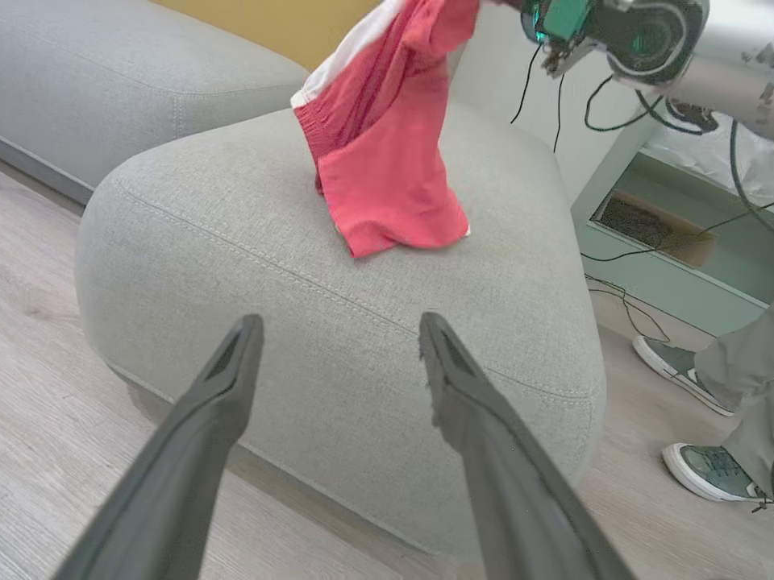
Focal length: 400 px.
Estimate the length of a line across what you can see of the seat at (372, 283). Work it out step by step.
Actual size: about 51.4 cm
Opposite edges: (145, 151), (603, 418)
Size in pixels = sqrt((603 - 145)^2 + (418 - 151)^2) = 530 px
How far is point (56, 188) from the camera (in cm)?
79.2
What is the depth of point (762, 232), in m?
1.203
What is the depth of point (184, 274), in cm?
35.8
